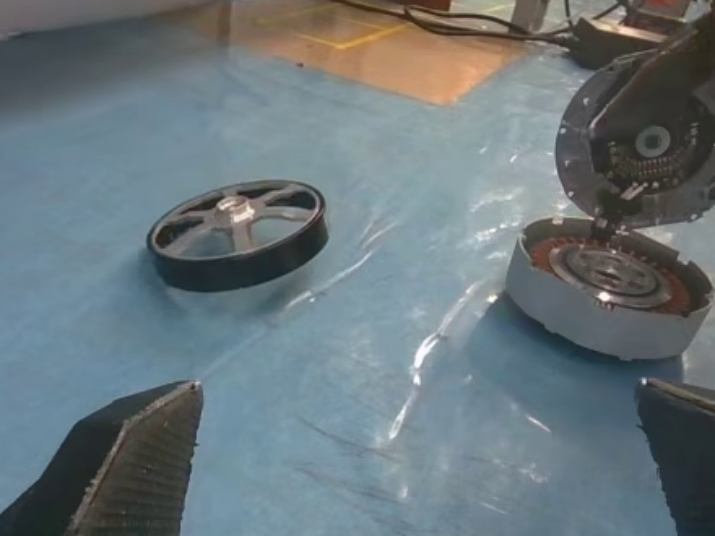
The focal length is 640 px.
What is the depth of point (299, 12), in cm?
83.6
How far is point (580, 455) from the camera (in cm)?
23.6
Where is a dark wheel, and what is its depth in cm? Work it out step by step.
Position in the image: (239, 236)
Edges: (154, 261), (324, 210)
Apparent size = sqrt((324 - 154)**2 + (261 - 210)**2) = 177 px
True size ~ 7.9 cm
Distance = focal length * true size / apparent size = 640 * 7.9 / 177 = 28.6 cm
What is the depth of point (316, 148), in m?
0.46
